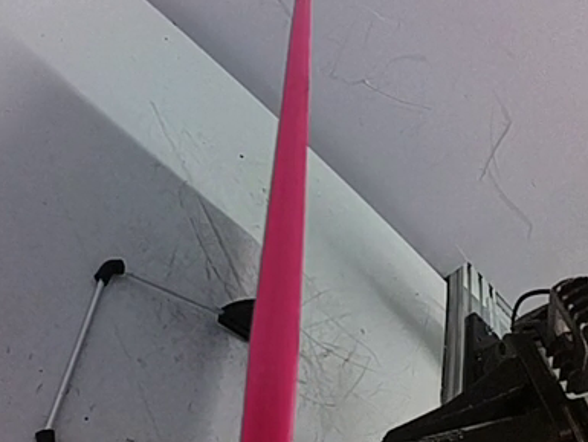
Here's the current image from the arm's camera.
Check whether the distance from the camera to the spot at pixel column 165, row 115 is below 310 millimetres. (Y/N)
N.
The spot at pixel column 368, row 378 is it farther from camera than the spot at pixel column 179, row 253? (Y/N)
Y.
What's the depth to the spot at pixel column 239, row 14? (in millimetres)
Somewhere near 664 millimetres.
